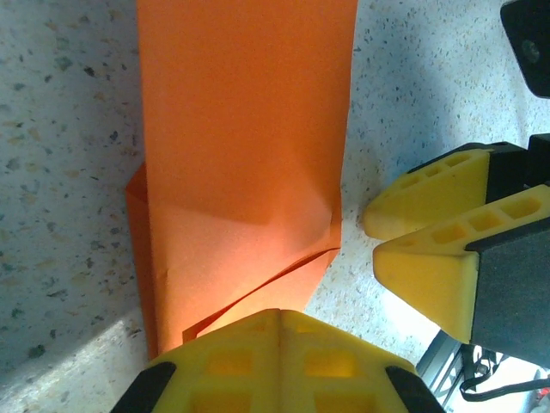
How far do I need to slide sideways to line up with the creased orange paper sheet located at (x=245, y=77), in cm?
1.2 to the left

Determine the vertical component, in the gripper camera image, of the creased orange paper sheet located at (x=245, y=77)'s offset from the gripper's pointing line. Use cm.
6.1 up

7.1 cm forward along the gripper axis — would that still leave it short of the creased orange paper sheet located at (x=245, y=77)? True or false?
false

